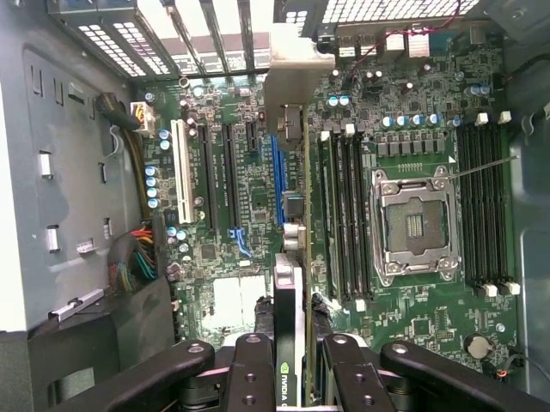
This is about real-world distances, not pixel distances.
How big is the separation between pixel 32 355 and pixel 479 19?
1.190 ft

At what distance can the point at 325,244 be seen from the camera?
0.30 meters

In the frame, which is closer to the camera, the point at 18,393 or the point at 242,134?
the point at 18,393

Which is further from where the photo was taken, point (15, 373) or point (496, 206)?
point (496, 206)

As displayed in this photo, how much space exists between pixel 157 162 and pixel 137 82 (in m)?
0.07

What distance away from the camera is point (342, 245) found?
0.30 meters

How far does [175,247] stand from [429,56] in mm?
260

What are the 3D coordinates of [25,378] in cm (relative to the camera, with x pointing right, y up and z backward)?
(-11.0, -7.5, -14.8)

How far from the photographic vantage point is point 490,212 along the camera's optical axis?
0.975 feet

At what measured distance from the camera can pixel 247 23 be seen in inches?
8.30

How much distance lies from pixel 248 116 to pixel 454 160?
185mm

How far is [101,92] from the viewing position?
23.9cm

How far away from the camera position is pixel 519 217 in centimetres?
29.5

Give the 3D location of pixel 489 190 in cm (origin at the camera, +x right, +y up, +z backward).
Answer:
(19.1, 1.7, -29.7)

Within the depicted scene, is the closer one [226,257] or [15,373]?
[15,373]

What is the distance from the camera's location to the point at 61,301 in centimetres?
17.4

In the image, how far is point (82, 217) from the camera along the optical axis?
0.20 m
